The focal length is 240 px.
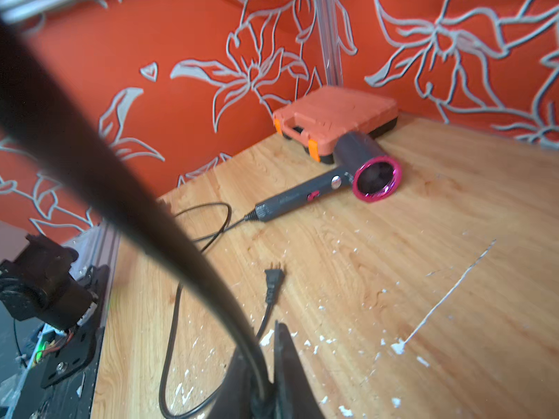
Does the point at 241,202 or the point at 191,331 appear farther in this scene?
the point at 241,202

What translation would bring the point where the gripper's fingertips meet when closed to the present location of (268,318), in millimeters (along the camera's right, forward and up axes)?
(-9, 206, -81)

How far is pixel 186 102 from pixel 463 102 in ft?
2.020

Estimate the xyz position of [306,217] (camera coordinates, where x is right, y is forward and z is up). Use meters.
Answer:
(0.045, 0.411, -0.012)

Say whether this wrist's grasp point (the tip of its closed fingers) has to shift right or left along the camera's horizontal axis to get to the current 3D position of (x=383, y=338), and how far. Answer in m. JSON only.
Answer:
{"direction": "right", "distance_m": 0.112}

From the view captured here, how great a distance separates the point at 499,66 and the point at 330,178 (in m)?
0.320

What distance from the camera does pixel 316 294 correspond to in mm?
307

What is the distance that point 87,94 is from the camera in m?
0.498

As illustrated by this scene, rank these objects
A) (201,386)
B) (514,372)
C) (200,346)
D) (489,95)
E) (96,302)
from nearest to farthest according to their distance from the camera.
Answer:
1. (514,372)
2. (201,386)
3. (200,346)
4. (96,302)
5. (489,95)

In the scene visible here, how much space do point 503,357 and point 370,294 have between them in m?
0.115

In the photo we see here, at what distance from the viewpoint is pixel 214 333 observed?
1.009ft

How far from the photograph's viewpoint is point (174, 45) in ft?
1.744

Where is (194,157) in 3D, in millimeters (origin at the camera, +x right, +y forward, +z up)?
(-252, 670, 142)

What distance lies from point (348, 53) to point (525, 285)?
63.4cm

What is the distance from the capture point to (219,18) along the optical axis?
54.9 centimetres

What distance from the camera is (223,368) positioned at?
0.274 metres

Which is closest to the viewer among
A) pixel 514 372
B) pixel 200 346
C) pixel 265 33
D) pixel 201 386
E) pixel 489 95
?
pixel 514 372

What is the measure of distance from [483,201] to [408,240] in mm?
116

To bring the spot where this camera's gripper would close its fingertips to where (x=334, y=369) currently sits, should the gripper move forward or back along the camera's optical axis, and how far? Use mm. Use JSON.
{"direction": "forward", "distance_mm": 149}

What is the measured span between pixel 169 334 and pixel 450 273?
1.192ft

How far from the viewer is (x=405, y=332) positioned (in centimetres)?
25.2

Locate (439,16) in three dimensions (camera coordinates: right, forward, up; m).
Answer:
(0.289, 0.436, 0.325)

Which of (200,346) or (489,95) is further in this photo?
(489,95)

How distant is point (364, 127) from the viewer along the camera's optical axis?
48.2 cm

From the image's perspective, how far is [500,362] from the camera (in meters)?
0.219

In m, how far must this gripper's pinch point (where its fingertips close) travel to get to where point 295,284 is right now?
0.236

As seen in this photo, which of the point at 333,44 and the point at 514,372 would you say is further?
the point at 333,44
